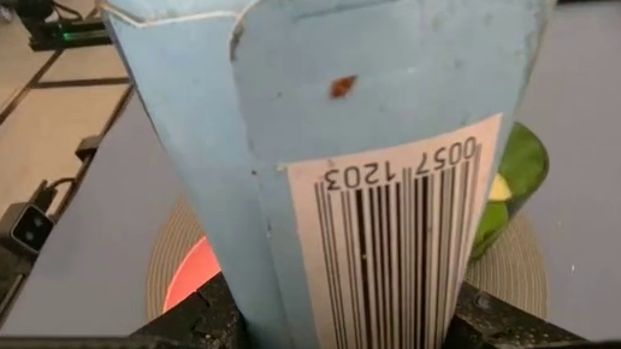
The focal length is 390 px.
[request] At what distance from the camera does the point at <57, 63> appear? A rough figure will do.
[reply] Approx. 253 centimetres.
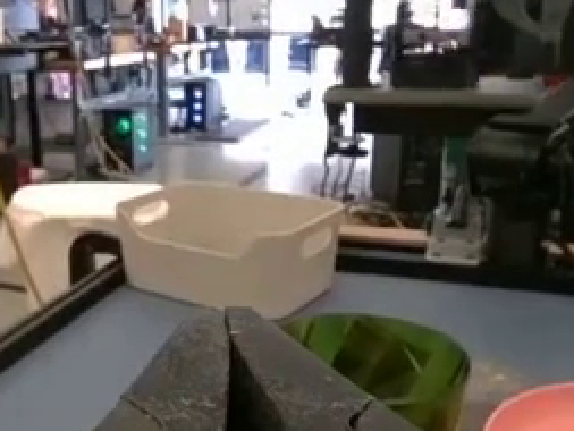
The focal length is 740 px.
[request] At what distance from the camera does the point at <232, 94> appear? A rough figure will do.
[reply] Approx. 560 centimetres.
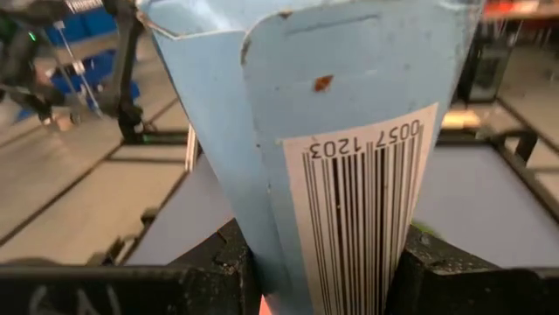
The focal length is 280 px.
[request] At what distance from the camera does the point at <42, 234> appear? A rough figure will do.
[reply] Approx. 183 centimetres.
